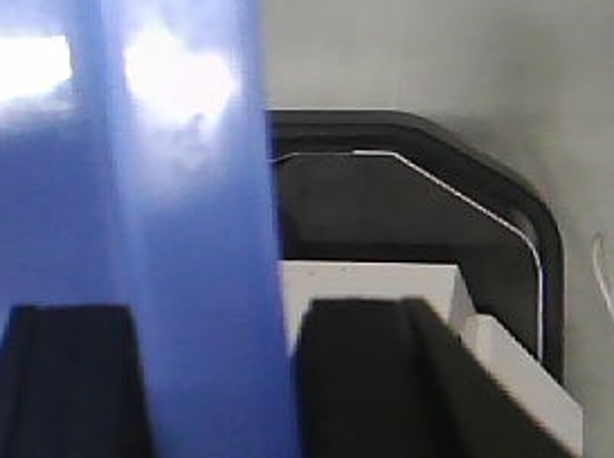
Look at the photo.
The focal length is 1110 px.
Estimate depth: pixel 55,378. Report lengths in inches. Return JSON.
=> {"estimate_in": 3.7}
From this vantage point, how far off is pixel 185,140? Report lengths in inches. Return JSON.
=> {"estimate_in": 3.7}
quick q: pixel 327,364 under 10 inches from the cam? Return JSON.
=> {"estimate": true}
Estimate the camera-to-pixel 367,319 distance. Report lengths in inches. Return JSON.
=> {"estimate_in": 4.2}
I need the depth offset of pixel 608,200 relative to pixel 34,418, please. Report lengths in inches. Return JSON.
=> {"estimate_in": 33.7}
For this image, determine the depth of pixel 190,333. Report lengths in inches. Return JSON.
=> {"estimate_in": 3.9}
